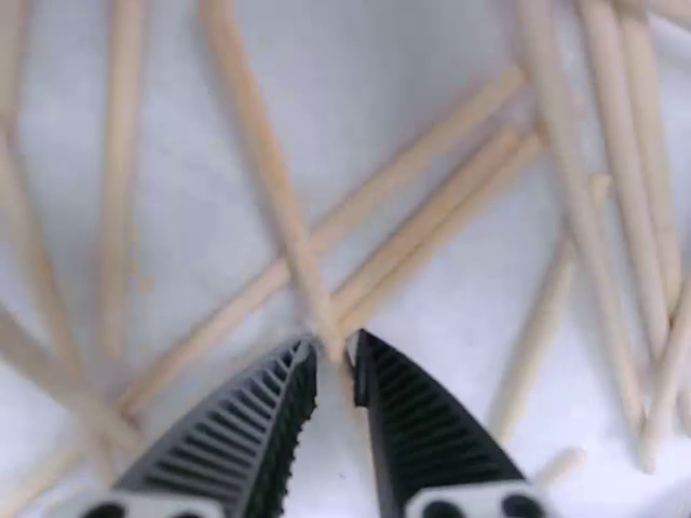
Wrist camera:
In this image, the depth of the point at (91,208) is roughly 4.3 inches.
In terms of distance to the camera, between the point at (421,116) and the point at (511,353) the larger belongs to the point at (511,353).
How much farther the point at (582,410) is than the point at (401,171) from the camera: 1.7 inches.
Measured from the camera, the point at (498,360) is 5.6 inches away.
The distance from the camera to the point at (170,442) is 3.5 inches.
